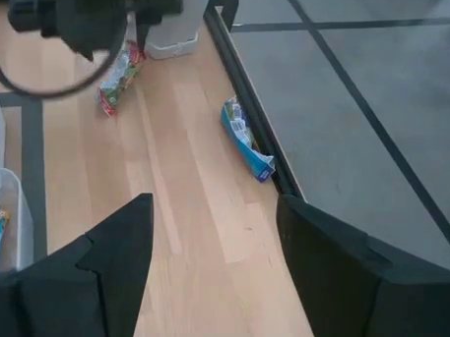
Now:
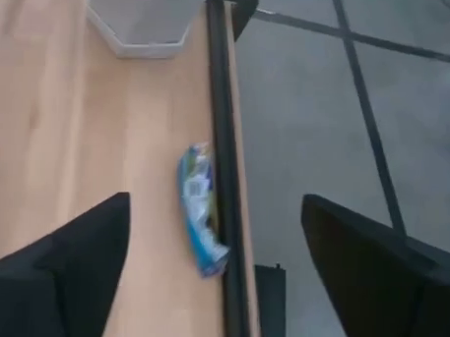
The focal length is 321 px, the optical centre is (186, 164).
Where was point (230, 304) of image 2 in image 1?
[285, 193]
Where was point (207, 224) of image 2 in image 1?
[252, 147]
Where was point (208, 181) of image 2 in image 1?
[244, 121]
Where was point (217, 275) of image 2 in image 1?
[269, 177]
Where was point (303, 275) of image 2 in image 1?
hidden
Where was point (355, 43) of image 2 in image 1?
[321, 31]
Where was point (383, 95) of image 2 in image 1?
[359, 68]
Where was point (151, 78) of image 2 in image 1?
[182, 68]
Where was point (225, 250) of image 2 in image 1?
[270, 157]
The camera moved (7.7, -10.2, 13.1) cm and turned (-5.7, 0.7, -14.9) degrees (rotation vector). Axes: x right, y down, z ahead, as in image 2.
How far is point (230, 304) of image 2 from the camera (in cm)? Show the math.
Match in image 1: (285, 193)
Lens distortion: small
With the camera's turn undone = (285, 193) rotated by (5.7, -0.7, 14.9) degrees = (273, 185)
Parallax in y = 185 − 304 = -119 px
Pixels from centre = 185 − 164 = 21 px
Depth = (focal length × move down − pixels from centre × move ahead) ÷ parallax = (321 × (-10.2) − 21 × 13.1) ÷ (-119) = (-3274.2 − 275.1) ÷ (-119) = -3549.3 ÷ (-119) = 29.8 cm
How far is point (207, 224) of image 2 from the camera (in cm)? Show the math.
Match in image 1: (252, 147)
Lens distortion: small
With the camera's turn undone = (252, 147) rotated by (5.7, -0.7, 14.9) degrees = (255, 132)
Parallax in y = 132 − 224 = -92 px
Pixels from centre = 132 − 164 = -32 px
Depth = (focal length × move down − pixels from centre × move ahead) ÷ parallax = (321 × (-10.2) − (-32) × 13.1) ÷ (-92) = (-3274.2 − (-419.2)) ÷ (-92) = -2855 ÷ (-92) = 31.0 cm
